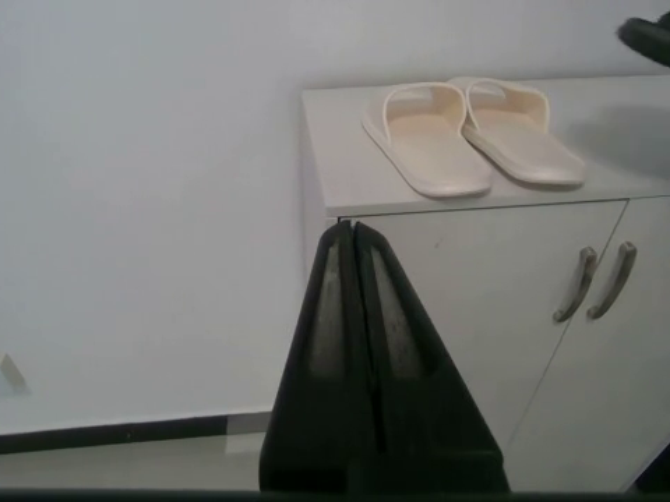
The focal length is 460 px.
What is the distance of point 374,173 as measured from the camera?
17.00 inches

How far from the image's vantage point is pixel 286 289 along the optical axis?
33.43 inches

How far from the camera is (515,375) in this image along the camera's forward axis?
592 mm

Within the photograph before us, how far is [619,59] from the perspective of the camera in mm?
714

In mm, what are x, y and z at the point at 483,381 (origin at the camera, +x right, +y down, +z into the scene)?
(189, 168, 588)

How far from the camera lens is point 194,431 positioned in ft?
3.467

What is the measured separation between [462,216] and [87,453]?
105.8cm

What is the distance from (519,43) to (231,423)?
0.962 meters

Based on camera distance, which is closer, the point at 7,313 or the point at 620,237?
the point at 620,237

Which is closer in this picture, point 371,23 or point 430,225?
point 430,225

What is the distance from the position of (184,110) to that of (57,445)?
2.875 ft

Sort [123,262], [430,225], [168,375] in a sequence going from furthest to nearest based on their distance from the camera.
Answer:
[168,375], [123,262], [430,225]

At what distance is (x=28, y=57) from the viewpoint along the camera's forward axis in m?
0.565

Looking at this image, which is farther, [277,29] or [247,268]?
[247,268]

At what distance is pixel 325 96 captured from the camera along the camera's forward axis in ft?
2.008

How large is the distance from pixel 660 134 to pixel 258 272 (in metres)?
0.614

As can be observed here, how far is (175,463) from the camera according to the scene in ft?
3.381

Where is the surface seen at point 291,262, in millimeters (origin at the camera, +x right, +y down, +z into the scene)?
(-82, 21, 815)

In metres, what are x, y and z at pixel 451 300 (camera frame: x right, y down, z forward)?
(0.121, 0.052, 0.483)

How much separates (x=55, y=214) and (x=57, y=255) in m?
0.084

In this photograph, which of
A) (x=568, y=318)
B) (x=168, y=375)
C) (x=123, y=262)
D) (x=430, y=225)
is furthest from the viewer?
(x=168, y=375)

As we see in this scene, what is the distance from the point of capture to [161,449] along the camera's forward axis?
3.437 feet

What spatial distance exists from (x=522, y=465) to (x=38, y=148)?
2.986ft
